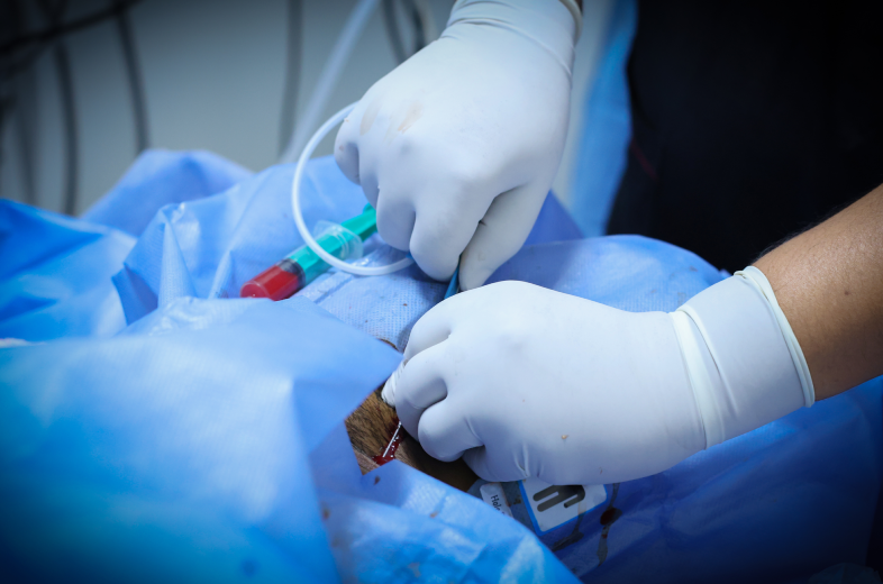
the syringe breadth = 1.9 cm.
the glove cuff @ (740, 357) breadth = 6.5 cm.
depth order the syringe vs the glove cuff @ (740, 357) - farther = The syringe.
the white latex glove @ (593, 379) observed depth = 27.2 cm.
